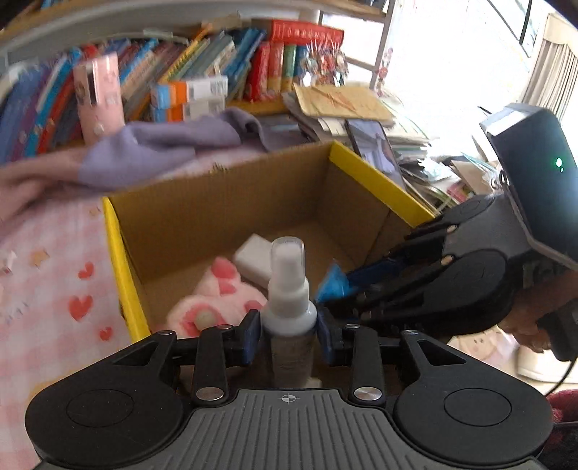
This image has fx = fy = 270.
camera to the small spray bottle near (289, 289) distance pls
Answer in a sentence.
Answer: The small spray bottle near (289, 289) has a depth from the camera of 11.3 centimetres.
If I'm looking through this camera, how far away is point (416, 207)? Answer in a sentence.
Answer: Looking through the camera, point (416, 207) is about 22.4 centimetres away.
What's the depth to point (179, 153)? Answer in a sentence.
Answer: The distance from the camera to point (179, 153) is 40.1 centimetres.
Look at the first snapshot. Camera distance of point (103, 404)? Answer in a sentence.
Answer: Point (103, 404) has a depth from the camera of 4.7 centimetres.
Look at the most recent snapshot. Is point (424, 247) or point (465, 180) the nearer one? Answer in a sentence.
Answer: For point (424, 247) versus point (465, 180), closer to the camera is point (424, 247).
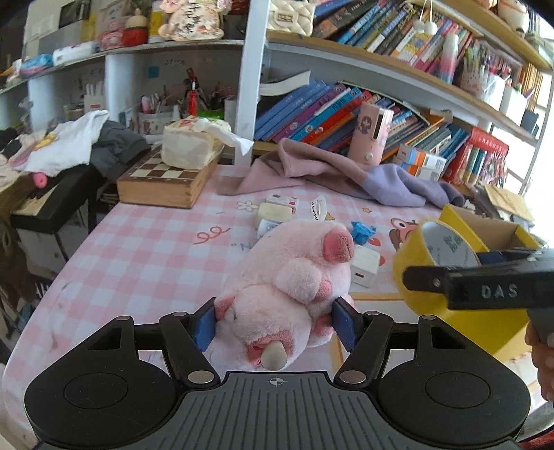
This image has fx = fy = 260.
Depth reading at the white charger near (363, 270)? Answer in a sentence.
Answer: In camera coordinates, the white charger near (363, 270) has a depth of 32.7 centimetres.
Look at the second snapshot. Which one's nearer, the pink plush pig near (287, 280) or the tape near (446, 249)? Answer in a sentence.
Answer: Of the tape near (446, 249) and the pink plush pig near (287, 280), the one nearer the lens is the pink plush pig.
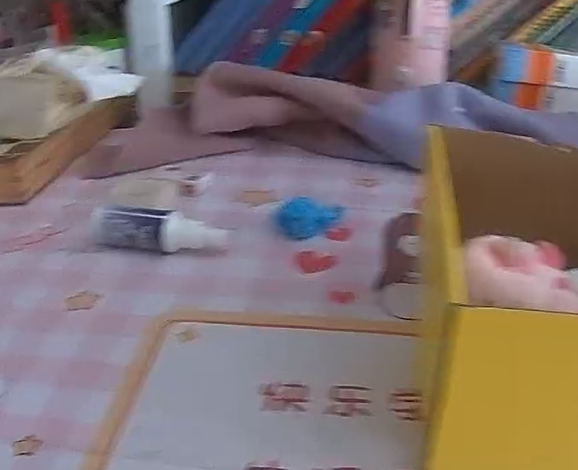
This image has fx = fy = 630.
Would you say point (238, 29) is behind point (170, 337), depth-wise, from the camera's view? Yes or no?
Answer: yes
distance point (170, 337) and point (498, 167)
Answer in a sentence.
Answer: The actual distance between point (170, 337) and point (498, 167) is close to 25.2 centimetres.
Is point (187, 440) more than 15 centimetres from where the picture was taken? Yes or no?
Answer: yes
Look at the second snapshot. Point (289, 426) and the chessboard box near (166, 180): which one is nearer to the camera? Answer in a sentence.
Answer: Measured from the camera, the closer of point (289, 426) and the chessboard box near (166, 180) is point (289, 426).
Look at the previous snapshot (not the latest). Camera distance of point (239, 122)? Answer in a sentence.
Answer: The photo places point (239, 122) at a depth of 53.9 centimetres.
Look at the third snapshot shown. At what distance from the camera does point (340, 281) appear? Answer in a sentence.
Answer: Point (340, 281) lies at roughly 46.9 centimetres from the camera.
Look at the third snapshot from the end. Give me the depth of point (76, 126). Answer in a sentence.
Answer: Point (76, 126) appears at a camera distance of 36.3 centimetres.
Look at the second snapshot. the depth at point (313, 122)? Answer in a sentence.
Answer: Point (313, 122) sits 61.6 centimetres from the camera.
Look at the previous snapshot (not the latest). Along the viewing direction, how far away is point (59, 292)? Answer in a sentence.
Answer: The depth at point (59, 292) is 23.9 centimetres.
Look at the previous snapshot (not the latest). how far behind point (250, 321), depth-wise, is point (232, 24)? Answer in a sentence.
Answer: The additional distance from the camera to point (232, 24), beyond point (250, 321), is 34.3 centimetres.
